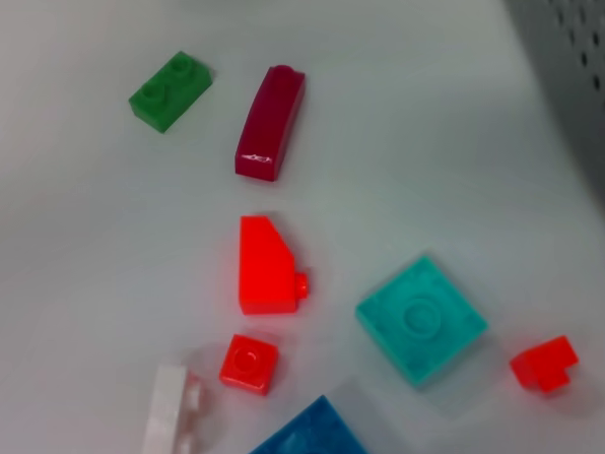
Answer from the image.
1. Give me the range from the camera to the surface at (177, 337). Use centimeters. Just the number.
21.3
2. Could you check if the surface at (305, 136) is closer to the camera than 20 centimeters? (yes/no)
No
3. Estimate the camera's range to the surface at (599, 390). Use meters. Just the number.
0.201
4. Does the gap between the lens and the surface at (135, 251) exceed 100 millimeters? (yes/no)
Yes
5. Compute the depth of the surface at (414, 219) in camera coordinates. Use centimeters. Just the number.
22.9
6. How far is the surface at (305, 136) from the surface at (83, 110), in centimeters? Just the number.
9.1
